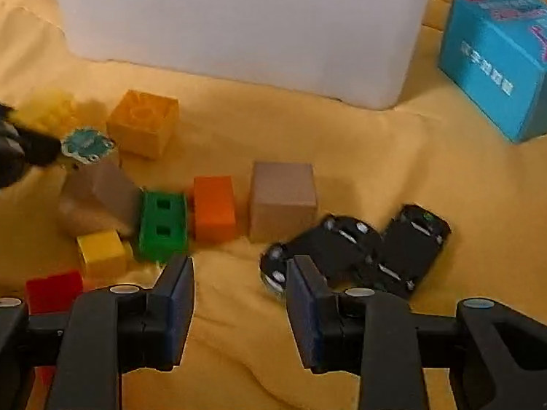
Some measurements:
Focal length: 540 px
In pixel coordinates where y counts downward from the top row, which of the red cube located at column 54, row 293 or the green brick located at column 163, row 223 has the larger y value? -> the red cube
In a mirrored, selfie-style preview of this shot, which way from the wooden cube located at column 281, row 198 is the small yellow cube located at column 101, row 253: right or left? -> right
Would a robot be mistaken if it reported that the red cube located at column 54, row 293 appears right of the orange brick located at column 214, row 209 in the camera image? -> yes
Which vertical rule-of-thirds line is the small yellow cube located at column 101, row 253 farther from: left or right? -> right
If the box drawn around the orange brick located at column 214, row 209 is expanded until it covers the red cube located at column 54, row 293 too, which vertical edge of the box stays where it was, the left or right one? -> right
